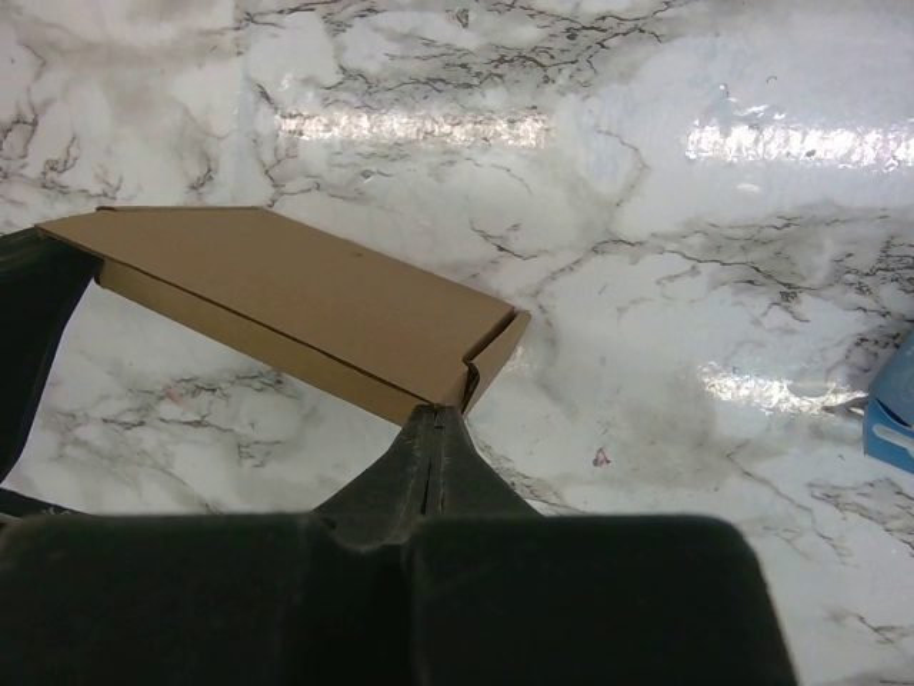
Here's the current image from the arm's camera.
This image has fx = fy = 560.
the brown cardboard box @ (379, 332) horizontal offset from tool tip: Left: 1.8 cm
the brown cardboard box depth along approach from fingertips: 3.2 cm
